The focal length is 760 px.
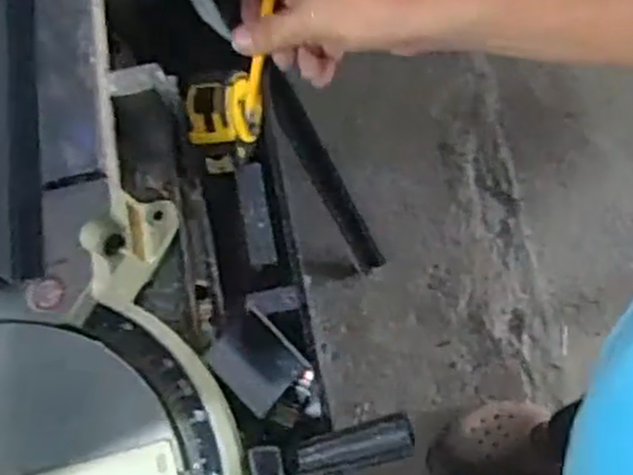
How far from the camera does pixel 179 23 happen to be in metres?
1.388

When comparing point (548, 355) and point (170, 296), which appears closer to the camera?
point (170, 296)

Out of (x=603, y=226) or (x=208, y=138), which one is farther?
(x=603, y=226)

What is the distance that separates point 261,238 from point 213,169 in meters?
0.077

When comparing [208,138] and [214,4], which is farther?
[214,4]

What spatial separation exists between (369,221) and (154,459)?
3.337 feet

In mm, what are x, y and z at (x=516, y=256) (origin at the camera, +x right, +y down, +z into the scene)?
(390, 38, 1448)

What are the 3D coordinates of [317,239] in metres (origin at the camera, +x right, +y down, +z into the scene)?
(0.006, 0.002, 1.473)

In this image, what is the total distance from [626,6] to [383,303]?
107.2 centimetres

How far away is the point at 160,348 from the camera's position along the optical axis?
0.559 metres

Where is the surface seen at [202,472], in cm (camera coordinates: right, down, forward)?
(-6.9, 14.8, 51.9)

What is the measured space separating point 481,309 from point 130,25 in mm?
813

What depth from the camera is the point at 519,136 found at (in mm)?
1519

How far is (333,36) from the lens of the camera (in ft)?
1.502

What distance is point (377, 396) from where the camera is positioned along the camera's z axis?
1386 mm

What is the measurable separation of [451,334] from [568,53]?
102.5cm

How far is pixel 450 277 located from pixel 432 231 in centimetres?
10.0

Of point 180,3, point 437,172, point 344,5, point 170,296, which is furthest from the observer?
point 437,172

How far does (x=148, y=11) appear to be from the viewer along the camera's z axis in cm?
136.1

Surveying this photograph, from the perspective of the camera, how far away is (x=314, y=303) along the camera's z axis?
142.9cm

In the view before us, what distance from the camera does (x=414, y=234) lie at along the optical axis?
1492 millimetres

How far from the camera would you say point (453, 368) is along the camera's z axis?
1.391 metres

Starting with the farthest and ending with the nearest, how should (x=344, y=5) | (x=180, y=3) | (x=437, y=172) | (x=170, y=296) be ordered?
(x=437, y=172) > (x=180, y=3) > (x=170, y=296) > (x=344, y=5)
